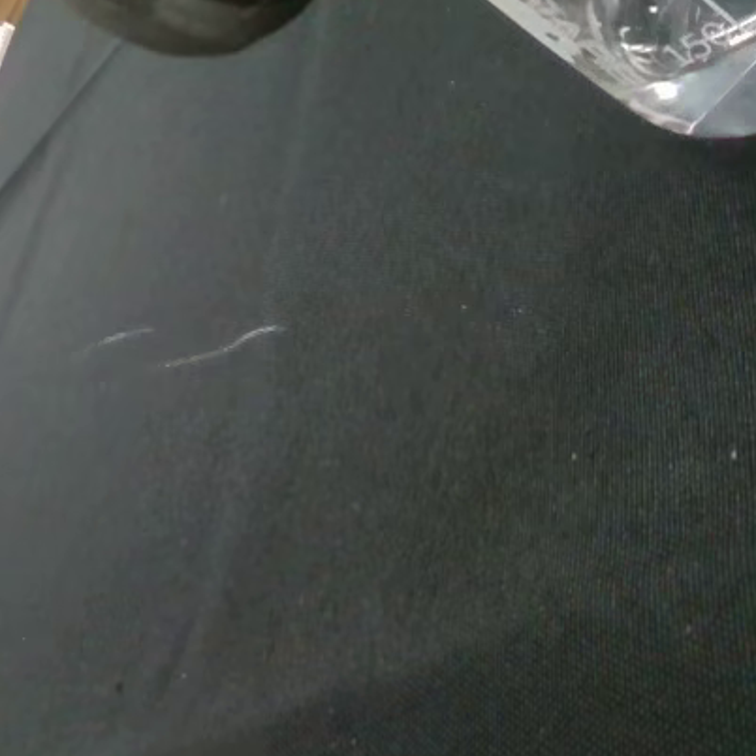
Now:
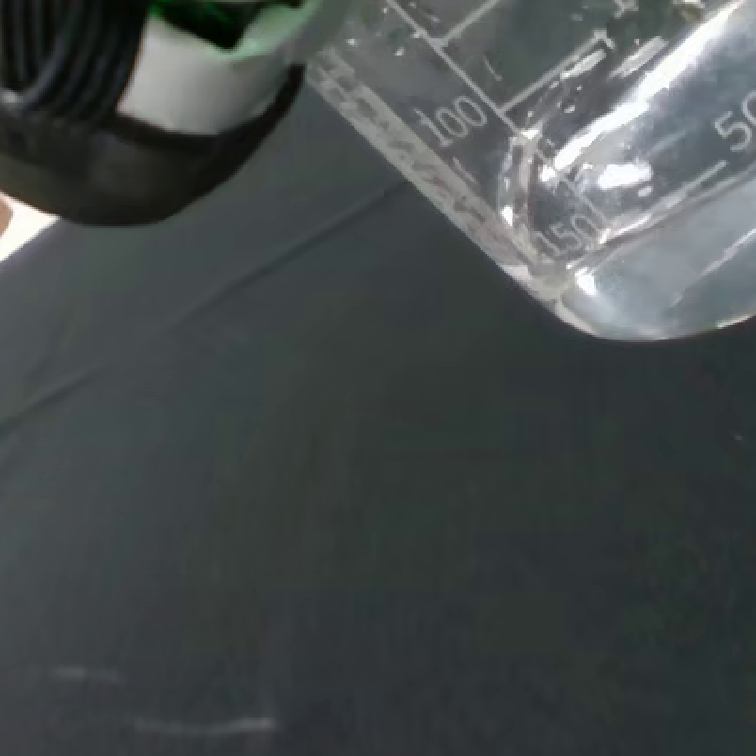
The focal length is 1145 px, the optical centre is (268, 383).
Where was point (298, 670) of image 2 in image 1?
[293, 268]
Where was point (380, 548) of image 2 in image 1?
[362, 116]
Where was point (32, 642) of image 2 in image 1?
[86, 320]
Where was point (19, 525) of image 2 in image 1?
[72, 218]
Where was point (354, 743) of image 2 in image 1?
[340, 321]
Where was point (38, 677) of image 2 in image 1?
[91, 351]
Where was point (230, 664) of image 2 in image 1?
[237, 284]
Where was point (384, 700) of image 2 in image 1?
[366, 269]
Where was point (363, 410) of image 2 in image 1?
out of view
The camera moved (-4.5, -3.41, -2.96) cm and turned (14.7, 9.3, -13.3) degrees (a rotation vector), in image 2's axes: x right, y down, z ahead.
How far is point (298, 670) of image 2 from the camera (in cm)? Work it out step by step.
Match in image 1: (293, 268)
Lens distortion: small
With the camera's turn undone = (293, 268) rotated by (-14.7, -9.3, 13.3) degrees = (98, 549)
Shift in x = 98 - 298 = -200 px
Pixels from centre = 98 - 268 = -170 px
Depth = (focal length * move right - pixels from centre * move ahead) / shift = (1145 * (-4.5) - (-170) * (-2.96)) / (-200) = (-5152.5 - 503.2) / (-200) = -5655.7 / (-200) = 28.3 cm
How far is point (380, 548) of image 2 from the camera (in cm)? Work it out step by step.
Match in image 1: (362, 116)
Lens distortion: small
With the camera's turn undone = (362, 116) rotated by (-14.7, -9.3, 13.3) degrees = (200, 419)
Shift in x = 200 - 380 = -180 px
Pixels from centre = 200 - 268 = -68 px
Depth = (focal length * move right - pixels from centre * move ahead) / shift = (1145 * (-4.5) - (-68) * (-2.96)) / (-180) = (-5152.5 - 201.28) / (-180) = -5353.78 / (-180) = 29.7 cm
